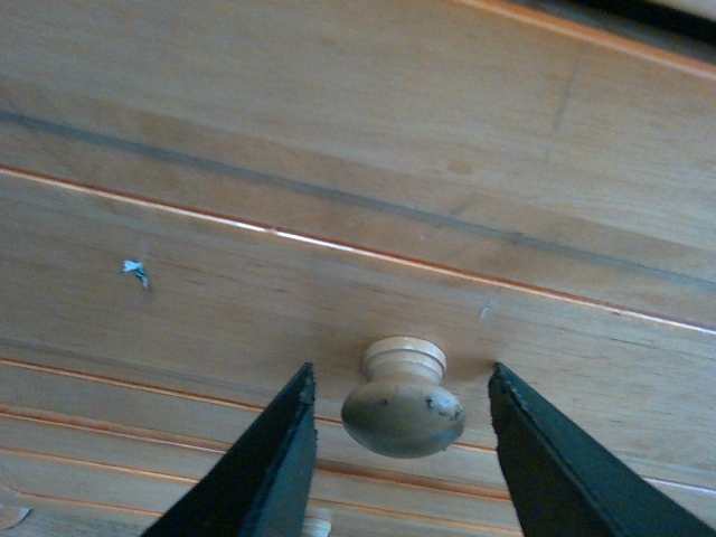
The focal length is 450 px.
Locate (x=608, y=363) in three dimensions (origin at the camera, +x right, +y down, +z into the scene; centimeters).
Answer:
(5.3, 1.9, 9.4)

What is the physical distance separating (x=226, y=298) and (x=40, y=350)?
0.190 ft

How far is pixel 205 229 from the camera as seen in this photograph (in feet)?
0.245

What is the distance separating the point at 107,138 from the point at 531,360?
0.089m

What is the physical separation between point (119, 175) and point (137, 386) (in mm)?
69

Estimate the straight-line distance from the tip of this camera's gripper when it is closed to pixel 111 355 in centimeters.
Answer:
6.8

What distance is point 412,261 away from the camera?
77 millimetres

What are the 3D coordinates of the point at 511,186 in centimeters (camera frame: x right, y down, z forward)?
(2.2, -1.3, 6.5)

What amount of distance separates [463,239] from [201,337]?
0.061m

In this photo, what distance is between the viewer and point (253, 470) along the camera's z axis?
0.068 meters

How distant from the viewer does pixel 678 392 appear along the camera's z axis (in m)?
0.100

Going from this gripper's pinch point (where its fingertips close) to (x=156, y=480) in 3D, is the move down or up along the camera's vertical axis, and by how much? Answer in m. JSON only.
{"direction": "down", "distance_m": 0.057}

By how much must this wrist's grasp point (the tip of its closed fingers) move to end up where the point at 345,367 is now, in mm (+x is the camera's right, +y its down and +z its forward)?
(-11, -1, 1)

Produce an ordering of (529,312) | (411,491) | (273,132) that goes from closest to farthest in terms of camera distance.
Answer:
(273,132), (529,312), (411,491)

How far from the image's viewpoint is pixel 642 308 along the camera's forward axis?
81 millimetres

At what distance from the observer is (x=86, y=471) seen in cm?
17.0

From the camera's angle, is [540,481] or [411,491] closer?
[540,481]

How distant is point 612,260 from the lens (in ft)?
0.241

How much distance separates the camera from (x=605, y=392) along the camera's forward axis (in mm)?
102

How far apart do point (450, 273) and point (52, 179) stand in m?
0.068

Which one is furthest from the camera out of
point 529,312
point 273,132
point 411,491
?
point 411,491

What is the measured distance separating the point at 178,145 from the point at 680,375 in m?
0.109

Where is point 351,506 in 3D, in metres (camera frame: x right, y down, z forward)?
(-0.003, 0.093, 0.177)

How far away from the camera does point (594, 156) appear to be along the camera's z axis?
0.060m

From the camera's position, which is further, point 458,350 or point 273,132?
point 458,350

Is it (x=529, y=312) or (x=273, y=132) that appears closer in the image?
(x=273, y=132)

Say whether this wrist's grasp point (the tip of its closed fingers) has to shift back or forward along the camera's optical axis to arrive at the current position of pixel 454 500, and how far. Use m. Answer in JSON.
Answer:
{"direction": "forward", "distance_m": 0.066}
